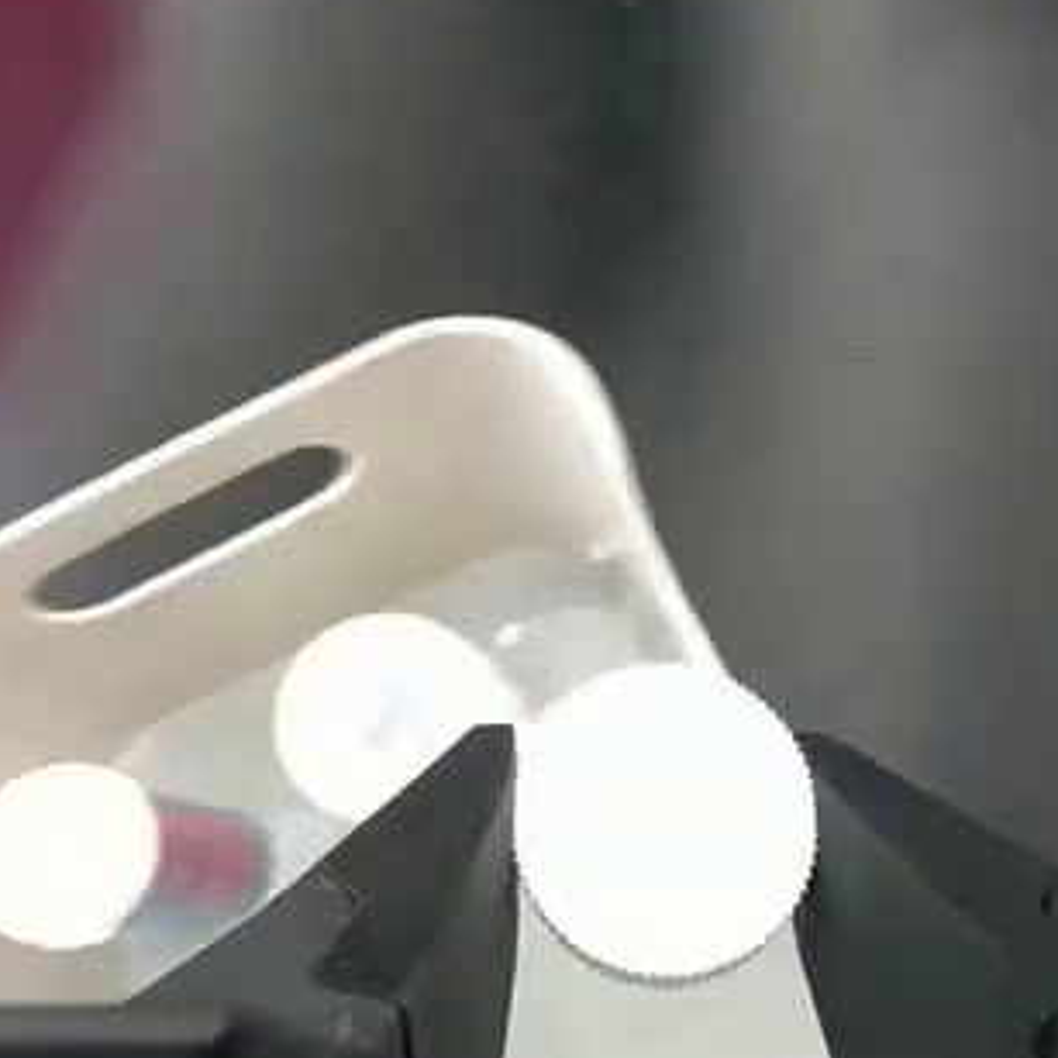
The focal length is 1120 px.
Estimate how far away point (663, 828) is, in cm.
9.3
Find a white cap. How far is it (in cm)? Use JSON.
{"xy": [663, 784], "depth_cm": 9.5}
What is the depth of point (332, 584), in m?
0.222
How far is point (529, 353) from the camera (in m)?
0.166
